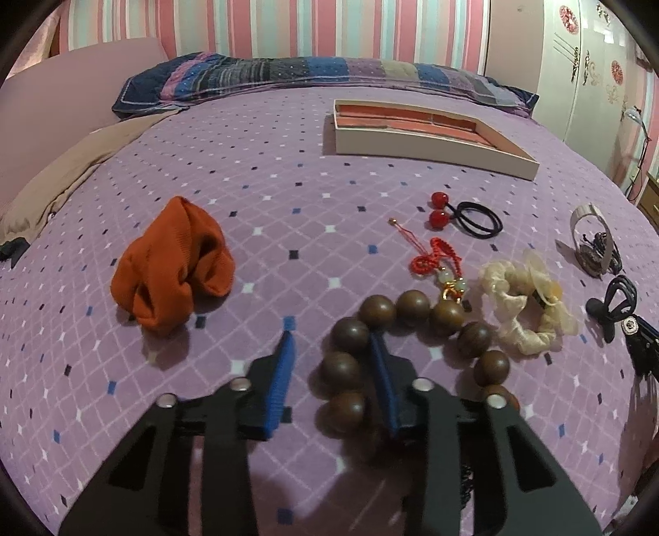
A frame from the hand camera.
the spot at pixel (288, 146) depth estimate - 32.7 cm
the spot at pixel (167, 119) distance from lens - 60.9 cm
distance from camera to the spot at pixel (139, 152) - 39.3 cm
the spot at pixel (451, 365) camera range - 11.7 cm
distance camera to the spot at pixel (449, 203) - 22.6 cm
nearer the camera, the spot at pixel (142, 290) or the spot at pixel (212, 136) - the spot at pixel (142, 290)
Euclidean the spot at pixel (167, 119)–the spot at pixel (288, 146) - 65.4 cm
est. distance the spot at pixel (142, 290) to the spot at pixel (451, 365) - 15.9 cm
